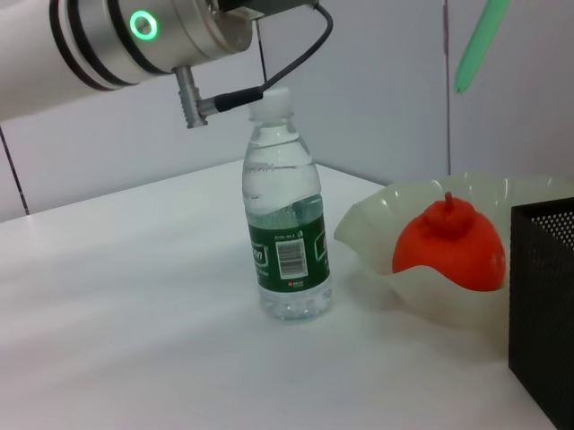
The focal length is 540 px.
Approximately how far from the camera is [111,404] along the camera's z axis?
367mm

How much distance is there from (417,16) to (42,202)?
0.578 meters

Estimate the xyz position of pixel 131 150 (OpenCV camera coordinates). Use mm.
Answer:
(-249, -101, 839)

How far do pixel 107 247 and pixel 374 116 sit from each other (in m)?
0.363

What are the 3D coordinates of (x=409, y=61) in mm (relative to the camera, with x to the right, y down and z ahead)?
(130, -174, 612)

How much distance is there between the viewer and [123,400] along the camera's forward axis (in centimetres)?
36.8

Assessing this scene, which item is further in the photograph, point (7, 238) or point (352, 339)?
point (7, 238)

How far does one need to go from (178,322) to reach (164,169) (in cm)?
46.3

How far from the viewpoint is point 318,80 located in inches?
30.57

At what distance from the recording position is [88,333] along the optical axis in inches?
17.95

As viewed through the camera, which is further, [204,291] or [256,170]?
[204,291]

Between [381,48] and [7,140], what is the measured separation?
0.520m

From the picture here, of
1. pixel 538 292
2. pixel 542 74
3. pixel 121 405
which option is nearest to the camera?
pixel 538 292

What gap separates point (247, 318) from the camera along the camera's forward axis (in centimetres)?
44.7

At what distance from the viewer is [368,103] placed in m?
0.696

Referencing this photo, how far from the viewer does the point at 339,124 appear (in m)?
0.765

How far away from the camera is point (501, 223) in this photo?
504 millimetres
